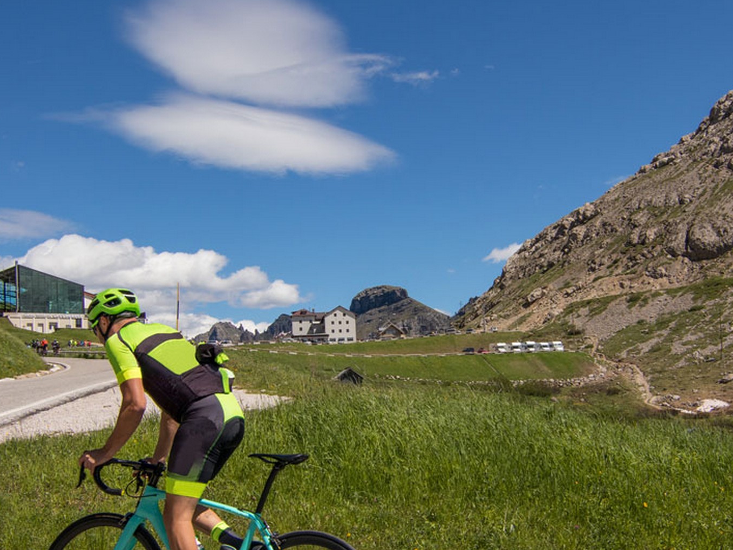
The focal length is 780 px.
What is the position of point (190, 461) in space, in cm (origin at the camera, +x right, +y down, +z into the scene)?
(-103, 111, 454)

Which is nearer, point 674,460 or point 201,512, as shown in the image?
point 201,512

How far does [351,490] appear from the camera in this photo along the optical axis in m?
8.34

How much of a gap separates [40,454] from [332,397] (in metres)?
5.04

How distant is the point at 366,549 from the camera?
644 cm

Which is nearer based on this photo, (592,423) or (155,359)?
(155,359)

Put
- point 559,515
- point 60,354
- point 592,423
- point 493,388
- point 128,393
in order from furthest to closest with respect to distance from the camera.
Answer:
point 60,354
point 493,388
point 592,423
point 559,515
point 128,393

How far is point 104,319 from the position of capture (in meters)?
5.00

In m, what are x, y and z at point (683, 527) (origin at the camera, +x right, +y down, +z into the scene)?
(3.09, 2.47, 7.25)

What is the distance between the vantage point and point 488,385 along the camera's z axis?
66.3 ft

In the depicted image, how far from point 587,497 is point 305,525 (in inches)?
117

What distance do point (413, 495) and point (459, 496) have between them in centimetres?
48

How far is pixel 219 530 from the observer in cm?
464

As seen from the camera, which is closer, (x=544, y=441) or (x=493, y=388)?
(x=544, y=441)

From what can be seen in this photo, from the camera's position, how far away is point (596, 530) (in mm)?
7053

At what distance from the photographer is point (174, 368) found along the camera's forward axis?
15.4ft

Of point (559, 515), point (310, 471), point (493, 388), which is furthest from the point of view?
point (493, 388)

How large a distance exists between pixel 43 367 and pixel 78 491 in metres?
29.4

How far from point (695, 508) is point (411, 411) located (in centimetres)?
465

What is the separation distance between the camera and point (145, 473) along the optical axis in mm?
4721

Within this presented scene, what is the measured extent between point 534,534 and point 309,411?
18.5 ft

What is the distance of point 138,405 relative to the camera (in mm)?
4572

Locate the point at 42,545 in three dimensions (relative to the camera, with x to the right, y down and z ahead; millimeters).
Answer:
(-2749, 2318, 6591)
